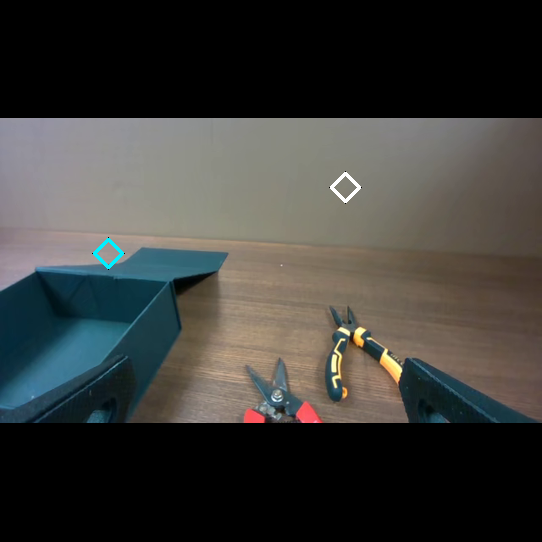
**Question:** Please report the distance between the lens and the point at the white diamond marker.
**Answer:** Depth: 56.3 centimetres.

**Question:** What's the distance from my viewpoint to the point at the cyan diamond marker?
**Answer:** The depth is 59.4 centimetres.

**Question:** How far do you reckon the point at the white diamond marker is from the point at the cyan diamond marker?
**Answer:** Just about 52.2 centimetres.

